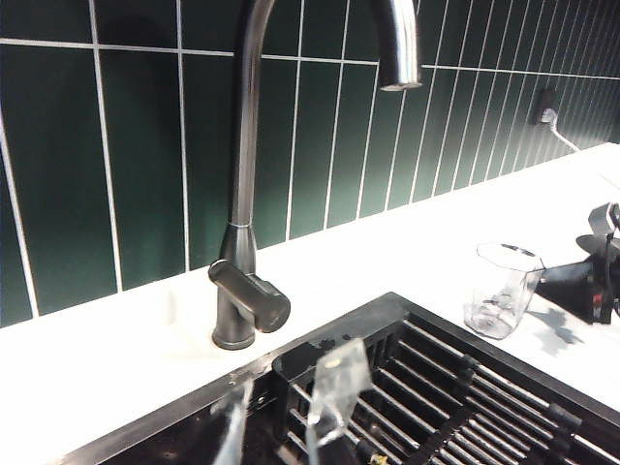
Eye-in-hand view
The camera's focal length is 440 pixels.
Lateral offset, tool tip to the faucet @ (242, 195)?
2.6 in left.
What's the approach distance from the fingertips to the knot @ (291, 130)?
Not in this picture.
